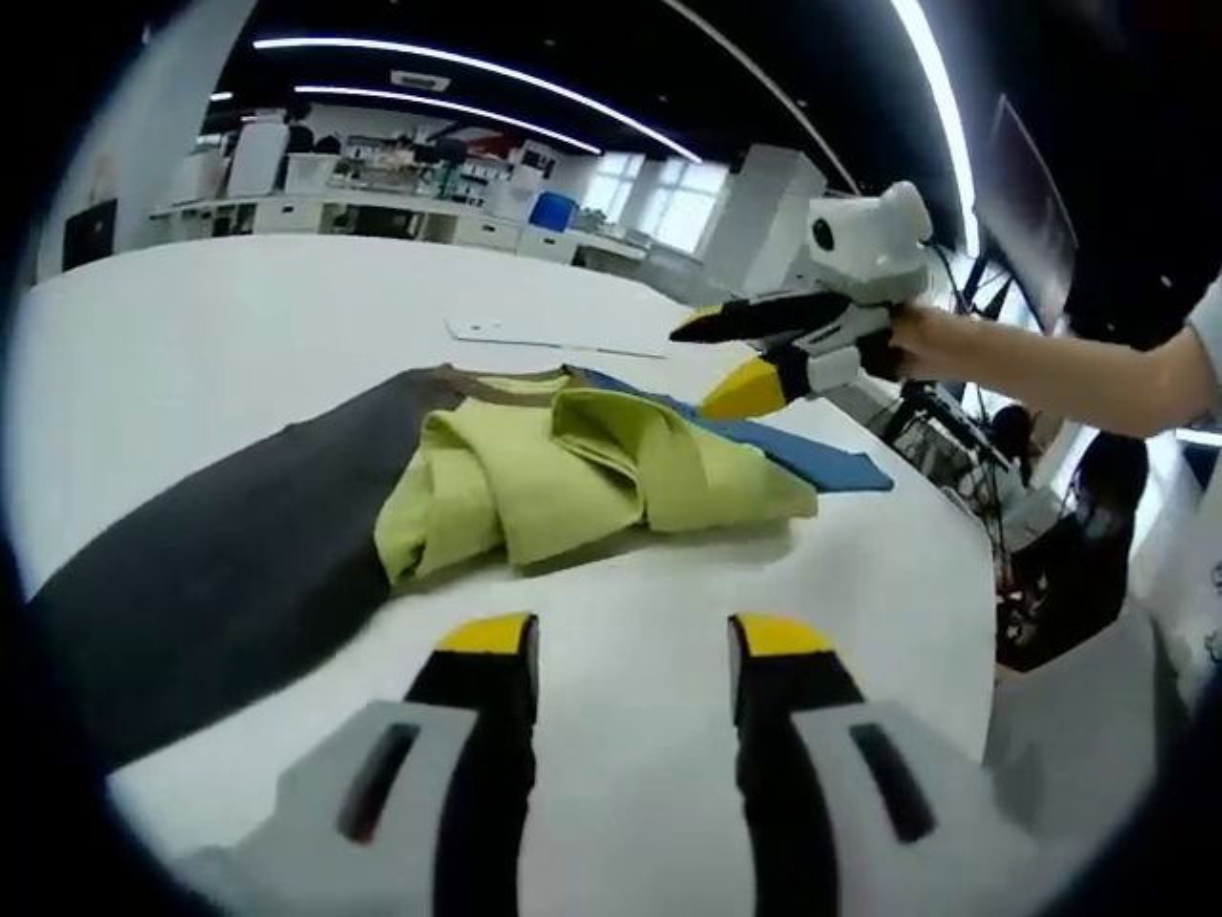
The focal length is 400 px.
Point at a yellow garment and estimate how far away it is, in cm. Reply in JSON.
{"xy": [541, 482], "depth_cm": 18.6}
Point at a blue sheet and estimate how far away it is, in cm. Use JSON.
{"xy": [833, 469], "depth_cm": 44.8}
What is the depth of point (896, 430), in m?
0.861
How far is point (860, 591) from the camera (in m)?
0.261
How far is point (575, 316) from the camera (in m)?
0.591
